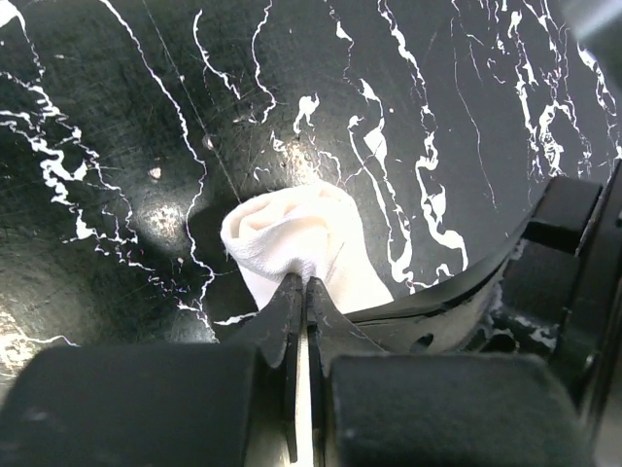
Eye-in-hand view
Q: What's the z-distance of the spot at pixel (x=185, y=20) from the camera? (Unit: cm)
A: Around 16.4 cm.
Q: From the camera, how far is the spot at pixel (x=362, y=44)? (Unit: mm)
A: Somewhere near 209 mm.
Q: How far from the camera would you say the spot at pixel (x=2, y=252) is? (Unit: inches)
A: 5.5 in from the camera.
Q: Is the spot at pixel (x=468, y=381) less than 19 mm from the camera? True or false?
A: false
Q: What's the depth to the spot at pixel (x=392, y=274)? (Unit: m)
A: Somewhere near 0.232 m.
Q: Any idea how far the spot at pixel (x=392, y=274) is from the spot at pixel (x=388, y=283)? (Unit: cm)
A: About 0.6 cm.
